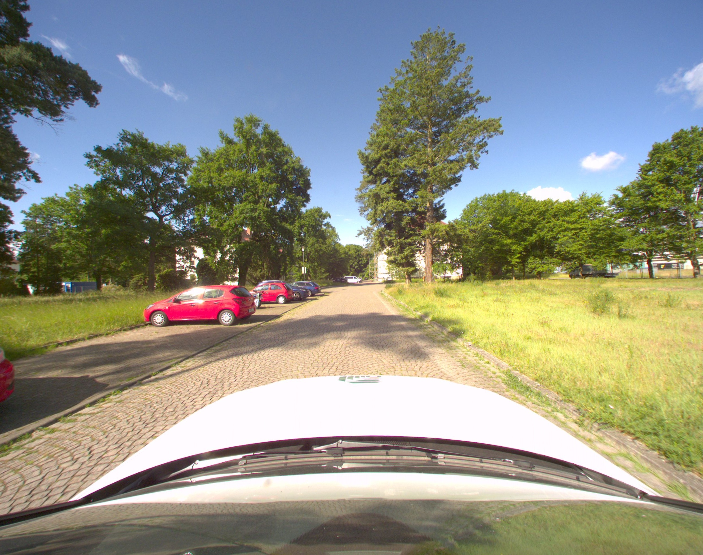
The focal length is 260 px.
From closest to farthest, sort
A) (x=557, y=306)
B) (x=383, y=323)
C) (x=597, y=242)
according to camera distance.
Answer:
1. (x=383, y=323)
2. (x=557, y=306)
3. (x=597, y=242)

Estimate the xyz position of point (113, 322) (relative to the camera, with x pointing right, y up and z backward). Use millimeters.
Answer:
(-8422, -1580, -9125)

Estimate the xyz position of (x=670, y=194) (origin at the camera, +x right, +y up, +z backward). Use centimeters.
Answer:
(2326, 598, -1946)

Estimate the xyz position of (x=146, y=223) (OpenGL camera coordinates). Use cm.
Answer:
(-2225, 546, -2780)

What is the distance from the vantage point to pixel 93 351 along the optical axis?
6492 mm

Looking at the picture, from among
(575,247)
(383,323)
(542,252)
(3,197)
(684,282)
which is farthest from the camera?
(542,252)

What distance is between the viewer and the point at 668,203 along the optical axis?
1811cm

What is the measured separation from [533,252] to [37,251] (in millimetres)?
67497

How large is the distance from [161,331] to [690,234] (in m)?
34.5

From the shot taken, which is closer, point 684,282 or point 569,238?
point 684,282

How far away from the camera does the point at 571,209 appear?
3083 cm

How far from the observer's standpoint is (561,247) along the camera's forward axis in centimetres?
2949

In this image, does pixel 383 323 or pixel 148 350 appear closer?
pixel 148 350

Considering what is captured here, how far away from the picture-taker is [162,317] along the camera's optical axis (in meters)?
9.65

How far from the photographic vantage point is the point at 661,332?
5.52m

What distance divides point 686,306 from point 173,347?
15.7 metres

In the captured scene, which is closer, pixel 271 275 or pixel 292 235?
pixel 292 235

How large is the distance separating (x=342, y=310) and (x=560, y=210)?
3314cm

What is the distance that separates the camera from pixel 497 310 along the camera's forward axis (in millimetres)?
9248

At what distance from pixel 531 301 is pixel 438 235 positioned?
1680 centimetres

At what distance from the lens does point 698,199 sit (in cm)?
2003

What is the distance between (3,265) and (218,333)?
50231 mm

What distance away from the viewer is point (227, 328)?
9227mm
